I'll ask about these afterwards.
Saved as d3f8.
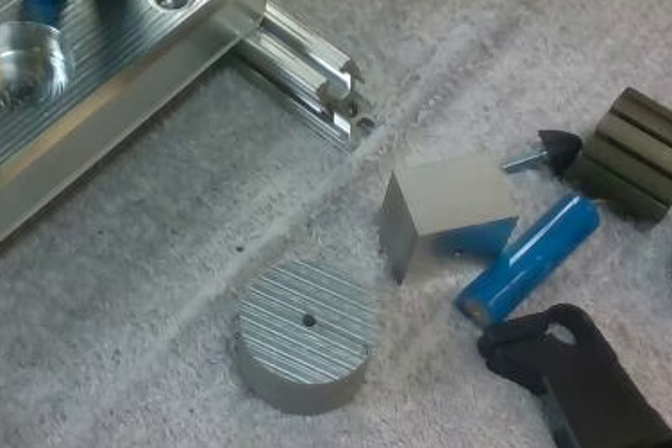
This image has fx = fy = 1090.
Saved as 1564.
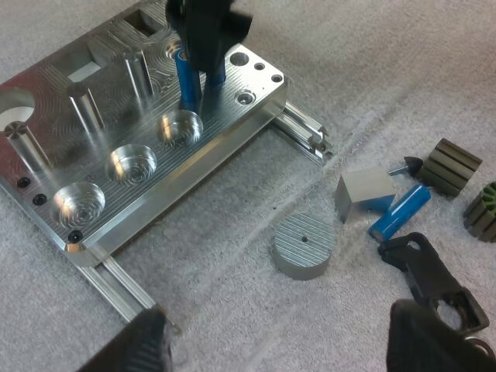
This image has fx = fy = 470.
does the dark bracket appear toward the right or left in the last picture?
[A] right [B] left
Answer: [A] right
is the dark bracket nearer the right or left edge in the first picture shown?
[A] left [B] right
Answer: [B] right
